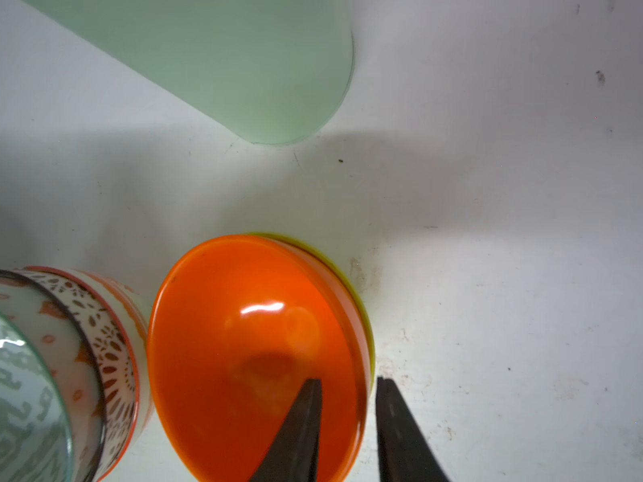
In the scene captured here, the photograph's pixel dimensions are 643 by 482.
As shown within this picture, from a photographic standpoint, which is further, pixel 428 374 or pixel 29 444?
pixel 428 374

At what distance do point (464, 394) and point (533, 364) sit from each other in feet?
0.147

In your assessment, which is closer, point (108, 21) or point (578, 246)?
point (108, 21)

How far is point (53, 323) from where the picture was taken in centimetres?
11.6

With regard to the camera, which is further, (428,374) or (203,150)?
(203,150)

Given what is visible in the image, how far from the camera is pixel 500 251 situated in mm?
157

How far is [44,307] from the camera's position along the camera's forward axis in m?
0.118

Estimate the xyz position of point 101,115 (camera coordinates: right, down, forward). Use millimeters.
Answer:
(-156, -84, 207)

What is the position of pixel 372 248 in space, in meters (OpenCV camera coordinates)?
(0.034, 0.004, 0.172)

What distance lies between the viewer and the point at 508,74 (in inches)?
6.03

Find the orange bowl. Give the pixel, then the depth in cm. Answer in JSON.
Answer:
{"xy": [247, 342], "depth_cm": 15.3}

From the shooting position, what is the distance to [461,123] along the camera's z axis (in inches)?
6.27

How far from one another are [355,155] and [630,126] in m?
0.160

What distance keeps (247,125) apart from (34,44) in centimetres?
19.5

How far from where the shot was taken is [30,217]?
0.222 m

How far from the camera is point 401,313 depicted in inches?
6.70

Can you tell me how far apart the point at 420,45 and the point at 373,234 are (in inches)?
4.44

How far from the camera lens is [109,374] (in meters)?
0.125
